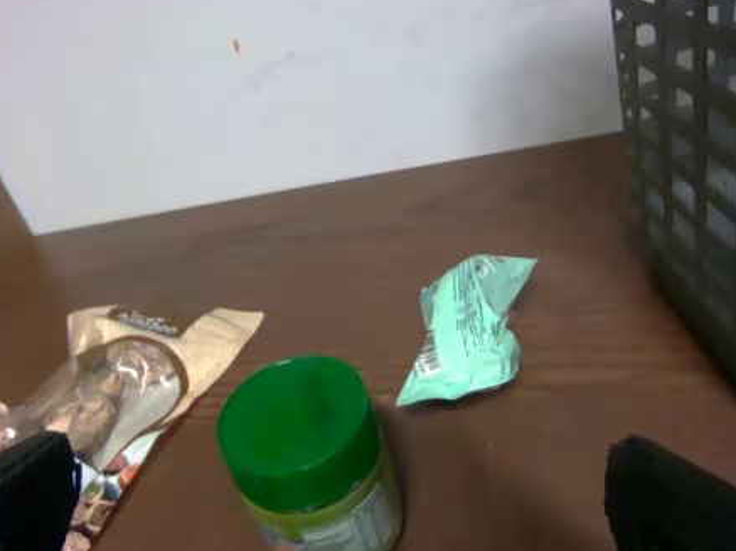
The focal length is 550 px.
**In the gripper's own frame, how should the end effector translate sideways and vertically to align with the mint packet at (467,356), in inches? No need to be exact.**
3 right, 4 down

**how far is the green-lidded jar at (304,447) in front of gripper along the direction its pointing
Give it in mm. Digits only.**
90

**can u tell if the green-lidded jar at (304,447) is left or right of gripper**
left

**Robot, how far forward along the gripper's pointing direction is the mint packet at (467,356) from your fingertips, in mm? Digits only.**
173

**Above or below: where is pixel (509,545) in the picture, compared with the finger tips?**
below

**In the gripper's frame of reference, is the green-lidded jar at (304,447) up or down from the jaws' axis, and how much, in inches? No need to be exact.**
3 down

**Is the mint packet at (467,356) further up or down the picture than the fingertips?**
up

